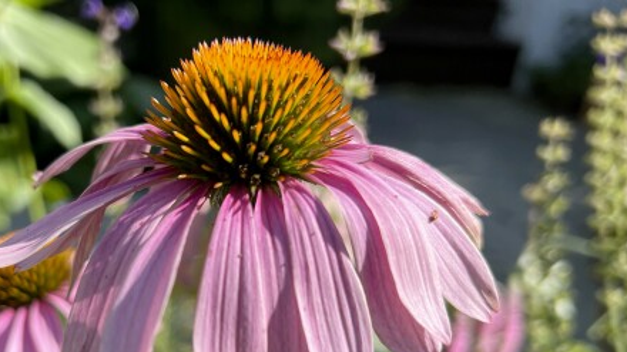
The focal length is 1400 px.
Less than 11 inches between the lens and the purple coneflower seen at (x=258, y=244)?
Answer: yep
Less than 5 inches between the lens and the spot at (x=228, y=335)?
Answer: nope
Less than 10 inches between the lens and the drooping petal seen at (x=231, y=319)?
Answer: yep
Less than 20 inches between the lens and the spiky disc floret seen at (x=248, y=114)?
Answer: yep
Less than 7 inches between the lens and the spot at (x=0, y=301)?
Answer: nope
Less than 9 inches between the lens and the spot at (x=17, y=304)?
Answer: nope
